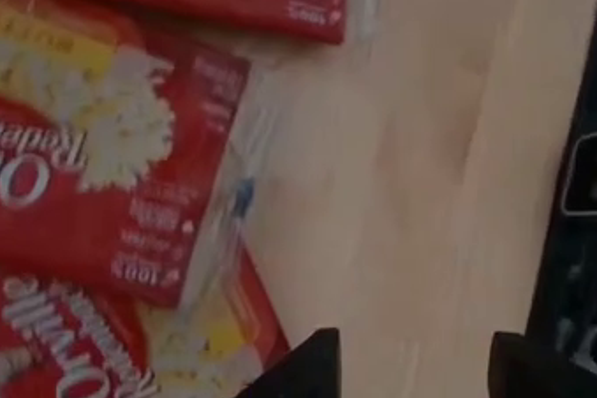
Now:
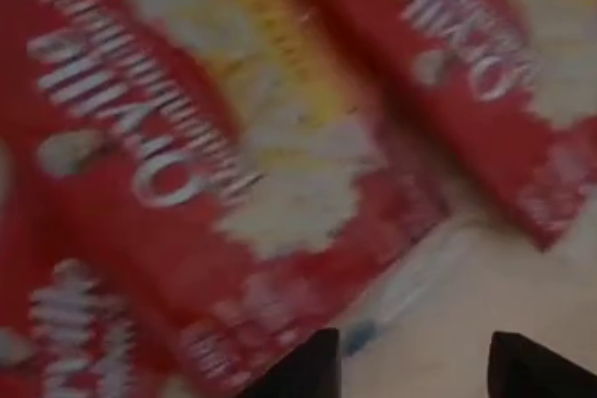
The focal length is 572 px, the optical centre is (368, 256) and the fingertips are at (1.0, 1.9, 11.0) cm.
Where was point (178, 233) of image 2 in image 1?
[58, 211]
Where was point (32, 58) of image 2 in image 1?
out of view
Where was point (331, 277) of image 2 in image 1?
[189, 168]
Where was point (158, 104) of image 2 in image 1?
out of view
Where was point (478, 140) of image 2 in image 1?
out of view
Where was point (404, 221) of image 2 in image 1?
[215, 95]
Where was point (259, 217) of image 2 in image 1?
[105, 162]
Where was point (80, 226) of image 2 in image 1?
out of view
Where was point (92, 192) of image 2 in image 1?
out of view
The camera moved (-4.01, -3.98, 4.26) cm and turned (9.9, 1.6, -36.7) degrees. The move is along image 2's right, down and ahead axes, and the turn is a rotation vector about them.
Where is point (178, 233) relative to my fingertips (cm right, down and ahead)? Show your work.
Match in image 1: (58, 211)
Lens distortion: small
Without the rotation = (58, 211) rotated by (-9.9, -1.6, 36.7) degrees = (104, 124)
Disparity in y = 124 − 233 = -109 px
Pixels from centre = 124 − 256 = -132 px
Depth = (focal length × move down − pixels from centre × move ahead) ÷ disparity = (572 × (-3.98) − (-132) × 4.26) ÷ (-109) = (-2276.56 − (-562.32)) ÷ (-109) = -1714.24 ÷ (-109) = 15.7 cm
Right of the camera = (x − centre x) × depth ÷ focal length = (178 − 368) × 15.7 ÷ 572 = -5.2 cm
Down from the camera = (y − centre y) × depth ÷ focal length = (233 − 256) × 15.7 ÷ 572 = -0.6 cm
Offset = (right, down, depth) − fingertips = (-5.2, -0.6, 15.7) − (1.0, 1.9, 11.0) = (-6.2, -2.5, 4.7) cm
Between the fingers? no
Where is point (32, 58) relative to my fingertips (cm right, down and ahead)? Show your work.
Match in image 1: out of view, so can't triangulate
Depth ≈ 13.9 cm
Right of the camera ≈ -8.3 cm
Down from the camera ≈ -4.9 cm
Offset = (right, down, depth) − fingertips = (-8.3, -4.9, 13.9) − (1.0, 1.9, 11.0) = (-9.3, -6.8, 2.9) cm
Between the fingers? no
